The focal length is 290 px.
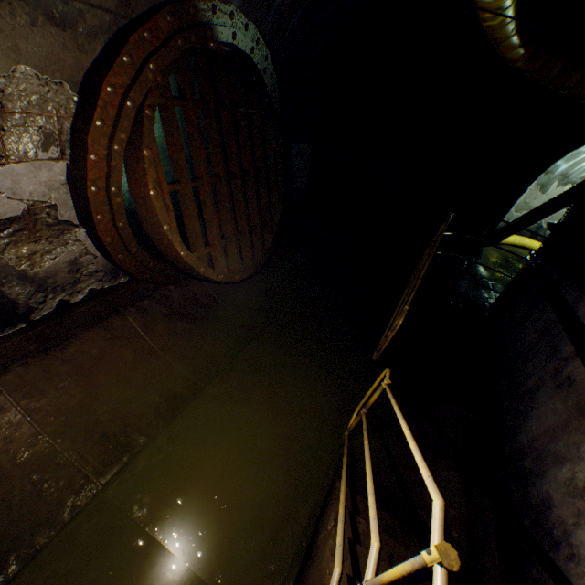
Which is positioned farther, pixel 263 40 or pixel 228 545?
pixel 263 40

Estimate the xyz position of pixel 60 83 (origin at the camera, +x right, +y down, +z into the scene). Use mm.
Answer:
(-1639, -1477, 2068)

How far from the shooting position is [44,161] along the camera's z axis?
2.23 m

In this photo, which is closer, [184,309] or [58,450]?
[58,450]

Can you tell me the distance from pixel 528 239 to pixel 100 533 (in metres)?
15.3

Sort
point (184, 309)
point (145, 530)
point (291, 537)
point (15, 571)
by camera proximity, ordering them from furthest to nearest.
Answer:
point (184, 309) > point (291, 537) > point (145, 530) > point (15, 571)

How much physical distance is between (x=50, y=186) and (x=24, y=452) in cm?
220

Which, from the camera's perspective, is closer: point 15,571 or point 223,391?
point 15,571

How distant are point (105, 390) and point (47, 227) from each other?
166 cm

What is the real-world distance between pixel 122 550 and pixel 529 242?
15114 millimetres

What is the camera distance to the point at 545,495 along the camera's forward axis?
235 centimetres

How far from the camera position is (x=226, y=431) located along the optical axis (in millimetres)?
3230

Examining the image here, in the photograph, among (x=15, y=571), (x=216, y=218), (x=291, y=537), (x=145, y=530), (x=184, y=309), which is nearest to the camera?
(x=15, y=571)

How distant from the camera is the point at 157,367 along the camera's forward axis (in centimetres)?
341

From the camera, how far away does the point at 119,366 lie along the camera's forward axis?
126 inches

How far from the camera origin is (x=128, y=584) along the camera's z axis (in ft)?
7.07

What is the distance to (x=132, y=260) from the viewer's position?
3.17 m

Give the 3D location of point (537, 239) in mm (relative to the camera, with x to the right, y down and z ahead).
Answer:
(10136, -2179, 12125)

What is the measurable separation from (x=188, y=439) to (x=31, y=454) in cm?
127

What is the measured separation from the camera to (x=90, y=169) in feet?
7.61

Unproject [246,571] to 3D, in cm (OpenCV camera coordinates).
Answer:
(-38, 228, 239)

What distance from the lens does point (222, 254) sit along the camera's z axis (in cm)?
351

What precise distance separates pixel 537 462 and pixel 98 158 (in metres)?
4.50
